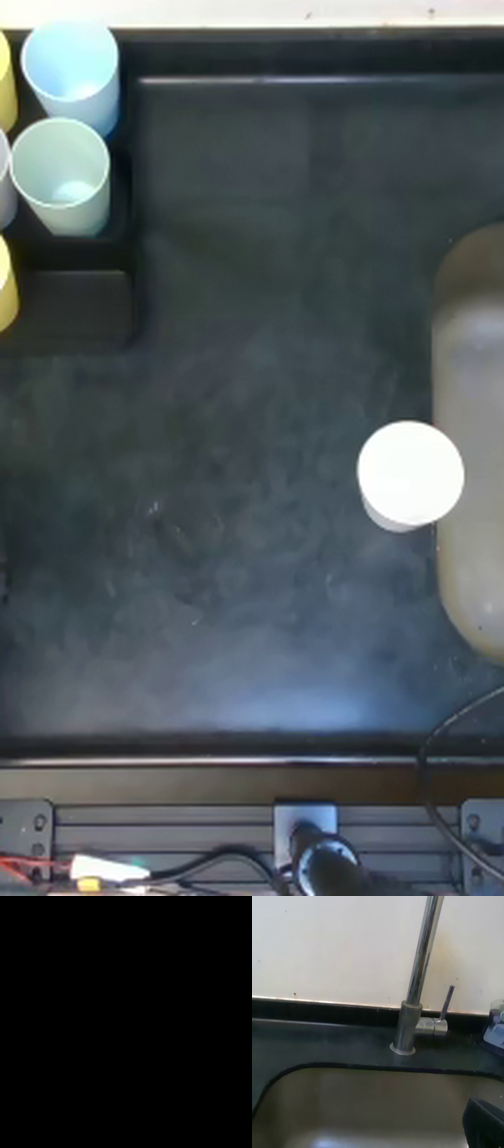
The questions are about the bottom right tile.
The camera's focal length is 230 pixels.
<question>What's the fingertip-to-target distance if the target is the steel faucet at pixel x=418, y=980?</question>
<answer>approx. 309 millimeters</answer>
